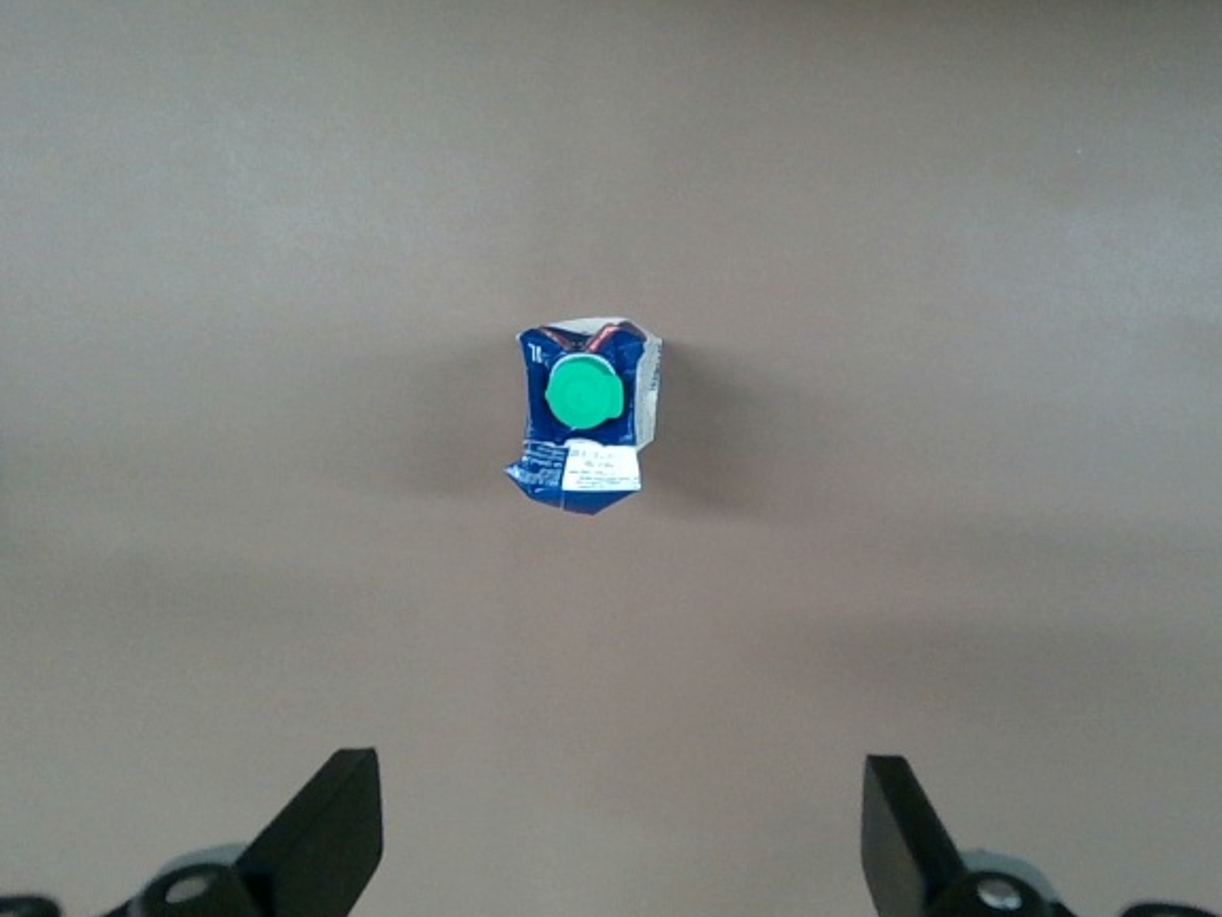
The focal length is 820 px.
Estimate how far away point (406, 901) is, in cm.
62.9
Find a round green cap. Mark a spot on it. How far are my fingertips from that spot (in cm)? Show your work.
Where the fingertips would meet: at (630, 775), depth ≈ 16.4 cm
Round green cap: at (582, 383), depth ≈ 37.1 cm
Ahead = object depth − fingertip depth = 37.1 − 16.4 = 20.7 cm
Right of the fingertips ≈ -3.5 cm
Down from the fingertips ≈ -10.2 cm
Straight-line distance = √(ahead² + right² + down²) = √(20.7² + (-3.5)² + (-10.2)²) = 23.3 cm
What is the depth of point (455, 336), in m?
0.553
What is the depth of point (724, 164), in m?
0.536
